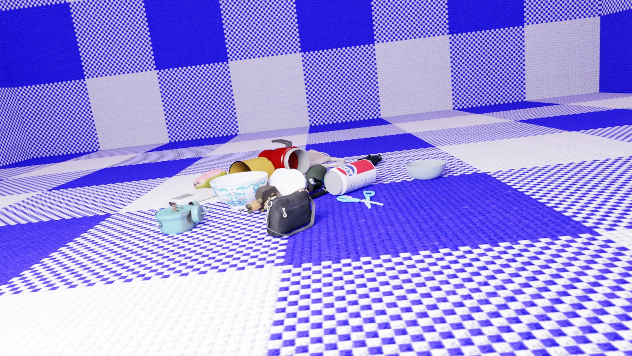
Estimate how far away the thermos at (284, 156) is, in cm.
131.3
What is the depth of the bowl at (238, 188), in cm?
113.4
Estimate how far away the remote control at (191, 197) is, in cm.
125.6
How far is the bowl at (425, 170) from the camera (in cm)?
121.1
